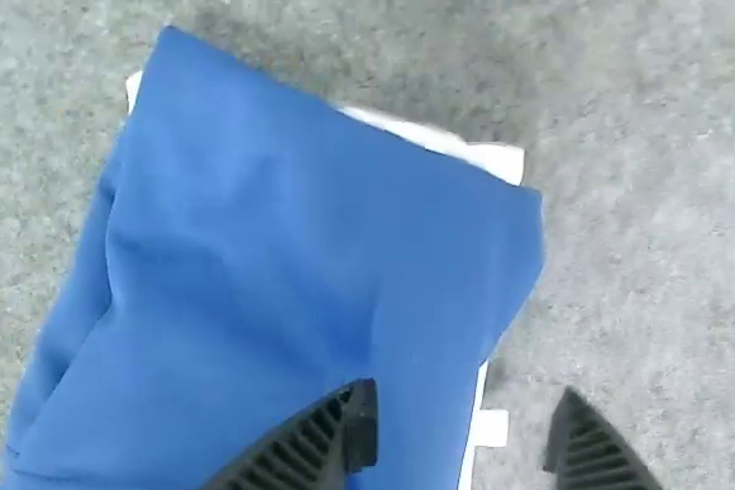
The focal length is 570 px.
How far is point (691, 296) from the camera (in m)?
0.234
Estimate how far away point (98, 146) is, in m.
0.207
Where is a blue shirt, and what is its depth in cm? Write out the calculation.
Pixel: (280, 291)
Edges: (68, 278), (471, 406)
Size in the image = sqrt((471 - 68)^2 + (406 - 278)^2) = 423 px
Physical size: about 14.9 cm
Distance from the camera = focal length * physical size / size in the image = 570 * 14.9 / 423 = 20.1 cm
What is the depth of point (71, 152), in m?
0.206
